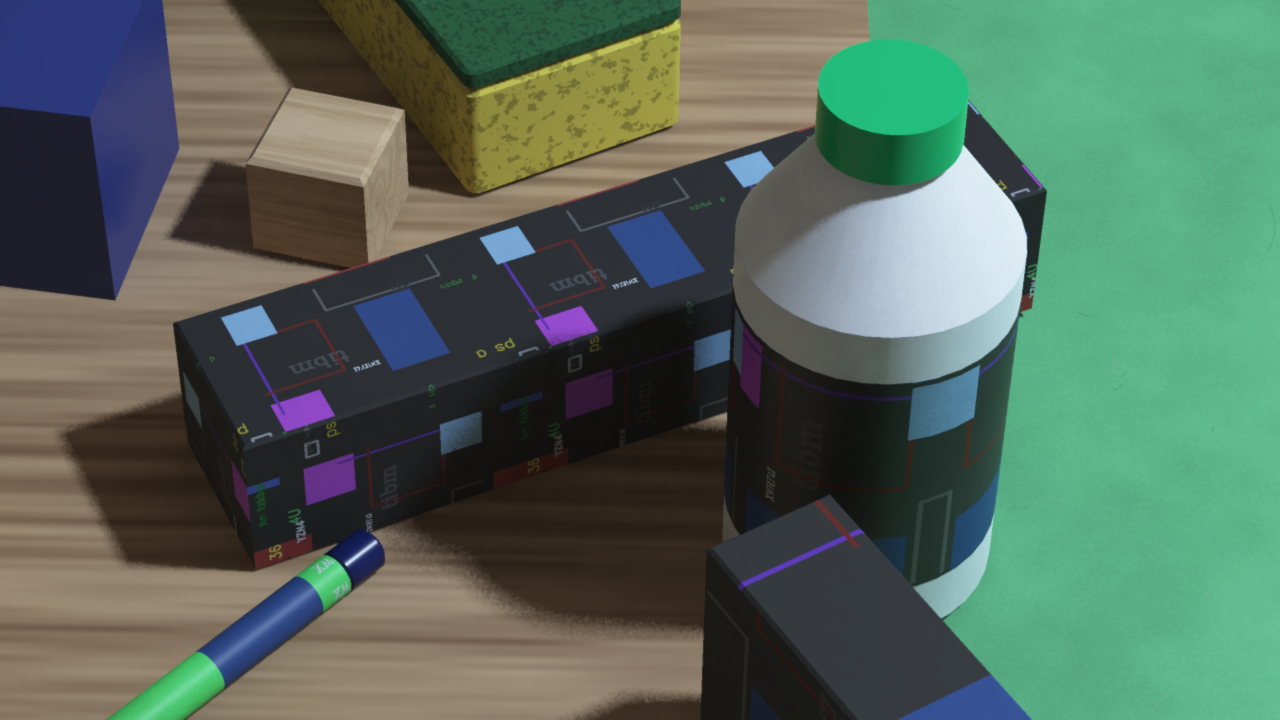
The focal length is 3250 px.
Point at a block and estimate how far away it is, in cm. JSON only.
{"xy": [327, 178], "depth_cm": 78.0}
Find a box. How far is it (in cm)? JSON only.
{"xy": [488, 352], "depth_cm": 72.3}
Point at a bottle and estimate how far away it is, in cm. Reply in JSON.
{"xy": [878, 322], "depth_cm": 65.2}
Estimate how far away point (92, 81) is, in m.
0.760
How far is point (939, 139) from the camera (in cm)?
64.0
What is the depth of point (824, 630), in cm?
63.2
